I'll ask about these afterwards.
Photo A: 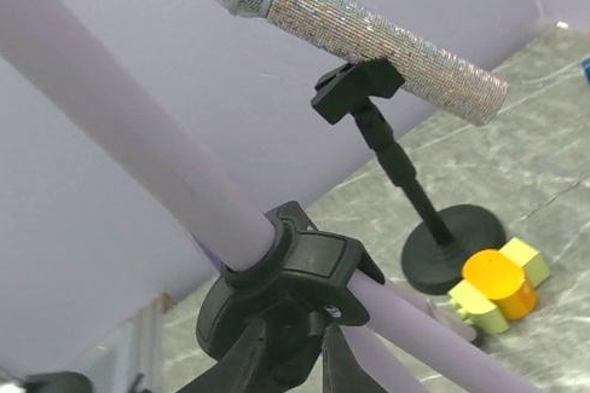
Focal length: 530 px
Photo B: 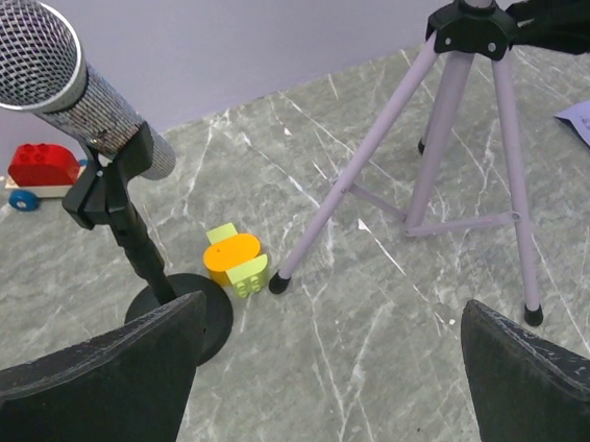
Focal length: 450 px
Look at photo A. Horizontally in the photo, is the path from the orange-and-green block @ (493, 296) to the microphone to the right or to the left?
left
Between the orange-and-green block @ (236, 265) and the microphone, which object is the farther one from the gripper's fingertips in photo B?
the orange-and-green block
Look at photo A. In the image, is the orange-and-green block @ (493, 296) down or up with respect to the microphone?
down
